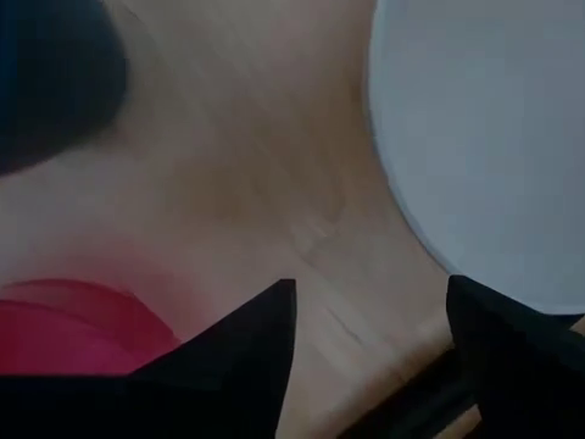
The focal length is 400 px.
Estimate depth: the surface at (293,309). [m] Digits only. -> 0.096
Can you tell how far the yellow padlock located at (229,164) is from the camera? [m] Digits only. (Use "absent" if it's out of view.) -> absent
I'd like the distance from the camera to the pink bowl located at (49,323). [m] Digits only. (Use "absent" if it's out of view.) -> 0.176
